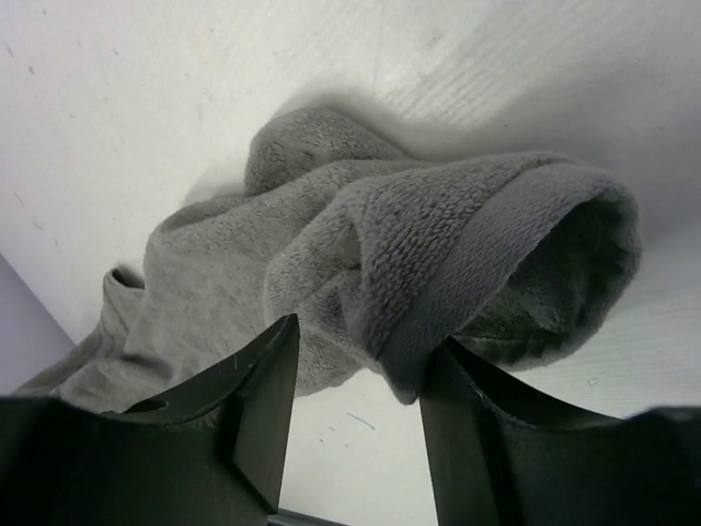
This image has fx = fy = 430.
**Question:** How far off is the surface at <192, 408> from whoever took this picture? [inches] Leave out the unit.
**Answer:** 2.6

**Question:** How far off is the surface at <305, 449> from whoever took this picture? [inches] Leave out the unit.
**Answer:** 15.6

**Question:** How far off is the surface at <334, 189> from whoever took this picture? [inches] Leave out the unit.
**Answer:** 6.5

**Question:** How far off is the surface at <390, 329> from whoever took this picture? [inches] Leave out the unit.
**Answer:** 4.6

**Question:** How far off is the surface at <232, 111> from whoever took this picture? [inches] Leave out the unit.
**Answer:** 8.8

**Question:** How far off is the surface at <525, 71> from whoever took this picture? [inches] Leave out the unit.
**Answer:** 5.4

